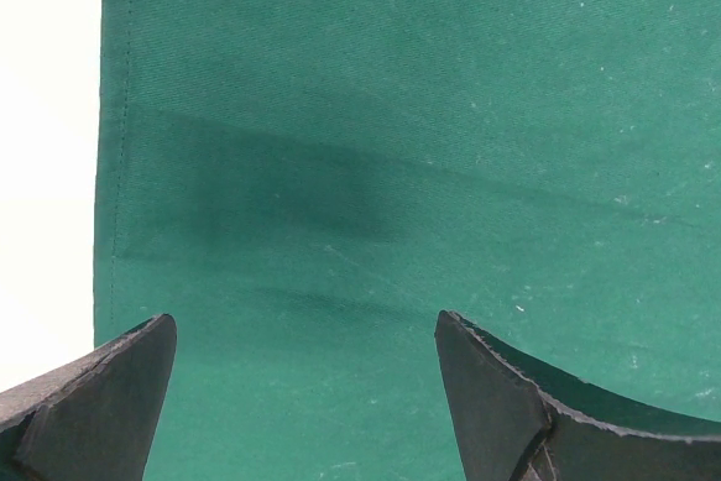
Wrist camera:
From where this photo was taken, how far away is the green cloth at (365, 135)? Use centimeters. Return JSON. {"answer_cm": 15.6}
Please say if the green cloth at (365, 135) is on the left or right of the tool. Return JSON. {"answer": "right"}
